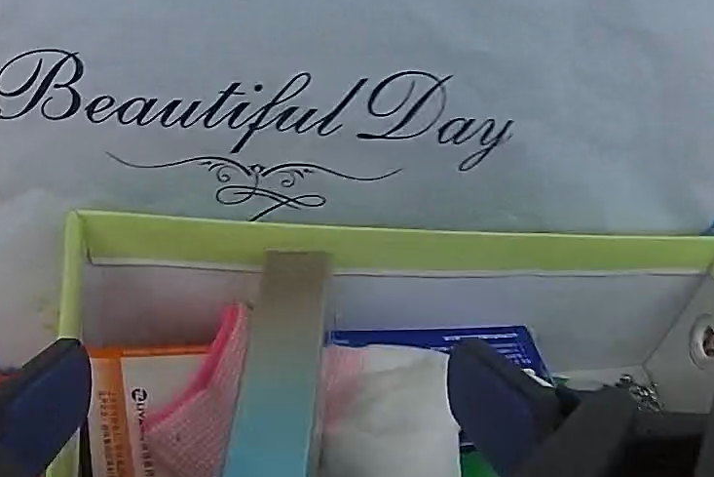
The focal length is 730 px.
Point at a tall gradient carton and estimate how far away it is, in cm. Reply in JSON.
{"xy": [275, 410], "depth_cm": 18.9}
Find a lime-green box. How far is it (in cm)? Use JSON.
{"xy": [390, 240], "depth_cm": 25.0}
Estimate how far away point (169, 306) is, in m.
0.254
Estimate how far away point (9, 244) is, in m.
0.250
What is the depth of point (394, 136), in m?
0.239
